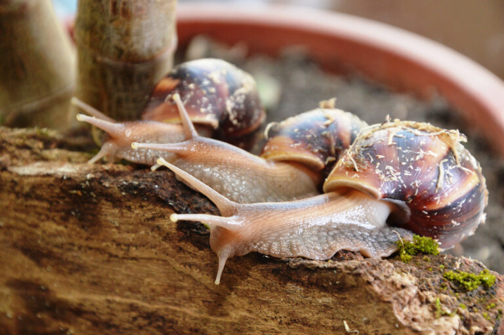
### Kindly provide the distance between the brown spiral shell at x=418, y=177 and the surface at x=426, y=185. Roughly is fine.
approximately 3 mm

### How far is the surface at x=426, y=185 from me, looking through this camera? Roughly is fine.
approximately 212 mm

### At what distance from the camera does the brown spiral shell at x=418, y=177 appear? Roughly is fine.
approximately 212 mm

